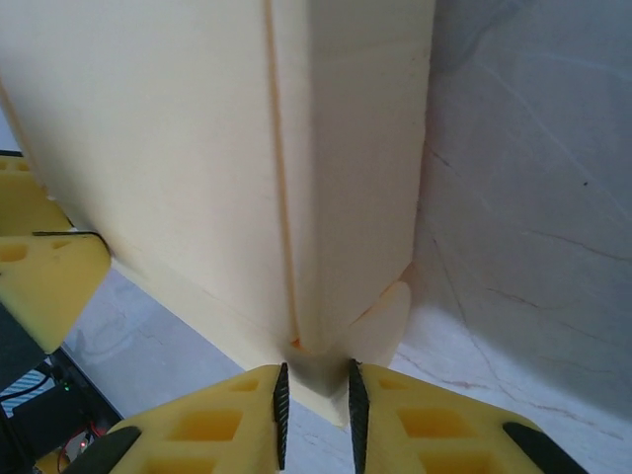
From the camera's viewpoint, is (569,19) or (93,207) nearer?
(569,19)

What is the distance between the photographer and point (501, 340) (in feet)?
0.308

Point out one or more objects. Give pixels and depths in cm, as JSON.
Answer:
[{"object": "box", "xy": [178, 148], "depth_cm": 8.0}]

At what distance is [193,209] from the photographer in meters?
0.088

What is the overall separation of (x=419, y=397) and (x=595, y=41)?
0.069 meters

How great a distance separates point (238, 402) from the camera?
0.233 feet

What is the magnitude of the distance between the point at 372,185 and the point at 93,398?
466mm

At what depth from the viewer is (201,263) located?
99 mm

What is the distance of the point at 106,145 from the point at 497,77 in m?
0.096

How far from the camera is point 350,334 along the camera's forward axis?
8.8 cm

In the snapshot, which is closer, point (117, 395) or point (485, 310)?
point (485, 310)

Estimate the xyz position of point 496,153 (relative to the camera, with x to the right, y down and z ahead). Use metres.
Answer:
(0.039, -0.018, 0.082)

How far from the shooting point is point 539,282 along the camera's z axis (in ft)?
0.275

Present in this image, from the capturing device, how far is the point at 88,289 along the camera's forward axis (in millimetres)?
141

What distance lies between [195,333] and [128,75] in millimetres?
156

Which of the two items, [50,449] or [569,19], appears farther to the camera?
[50,449]

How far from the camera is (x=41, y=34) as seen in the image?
0.329ft

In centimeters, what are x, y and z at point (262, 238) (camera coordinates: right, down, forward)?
(-0.9, 0.0, 7.5)
